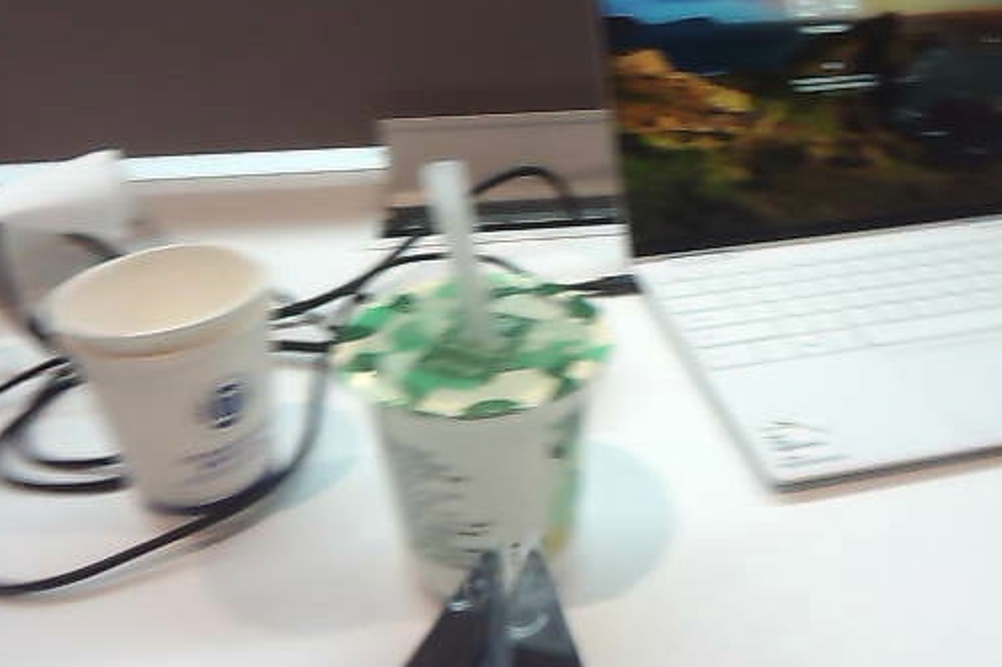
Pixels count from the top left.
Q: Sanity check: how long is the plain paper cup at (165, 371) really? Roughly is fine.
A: Around 10 cm
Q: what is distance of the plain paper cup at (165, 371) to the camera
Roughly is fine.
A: Around 32 cm
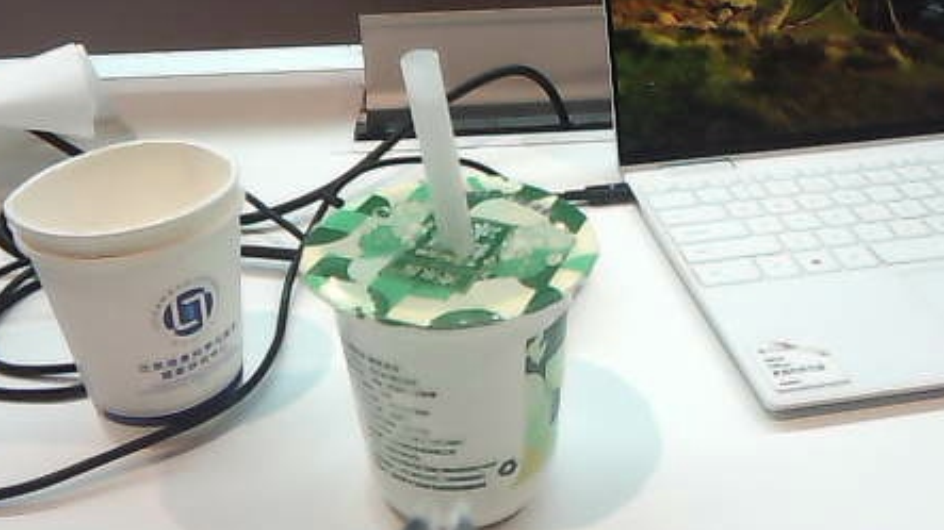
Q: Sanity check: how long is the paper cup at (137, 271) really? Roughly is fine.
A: Around 10 cm
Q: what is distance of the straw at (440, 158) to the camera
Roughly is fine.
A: Around 28 cm
